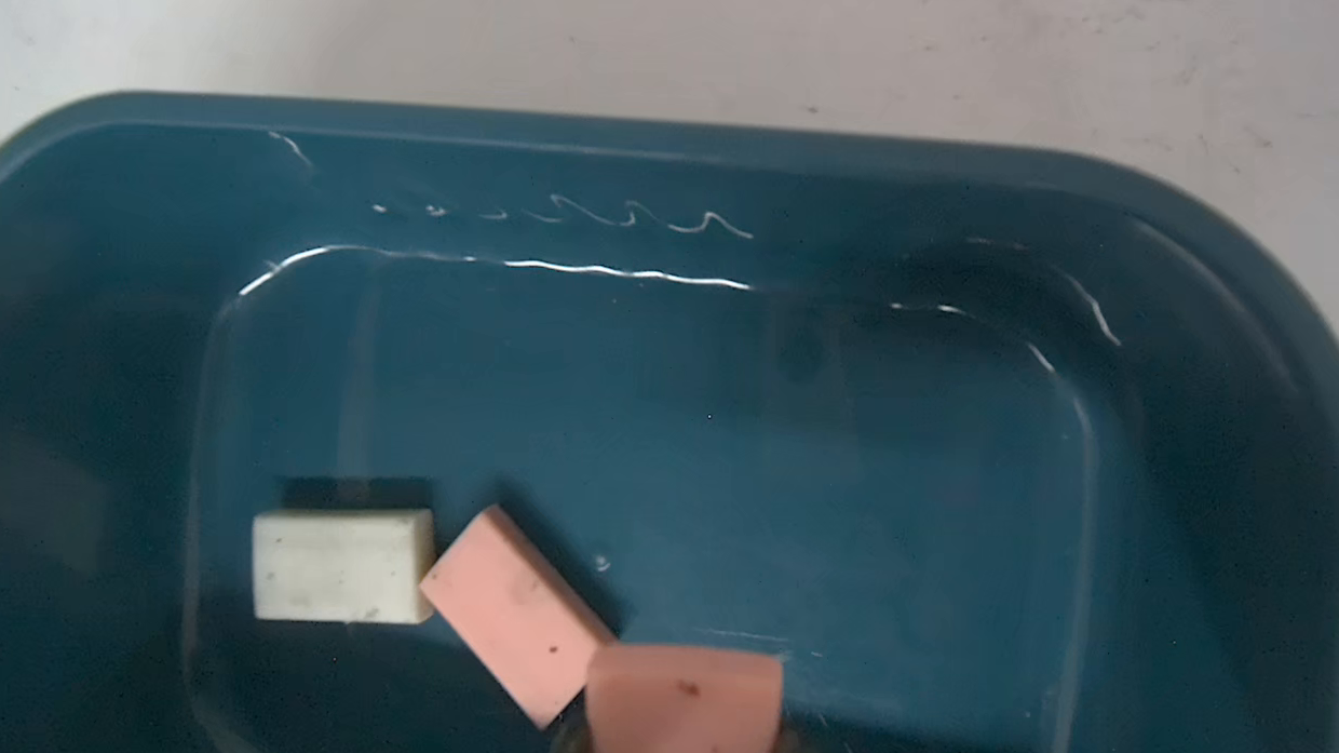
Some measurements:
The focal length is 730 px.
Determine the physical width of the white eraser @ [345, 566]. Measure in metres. 0.026 m
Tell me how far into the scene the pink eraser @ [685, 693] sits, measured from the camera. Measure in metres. 0.084 m
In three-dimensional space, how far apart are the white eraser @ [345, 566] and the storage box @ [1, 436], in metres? 0.071 m
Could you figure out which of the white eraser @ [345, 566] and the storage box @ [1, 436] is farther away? the white eraser
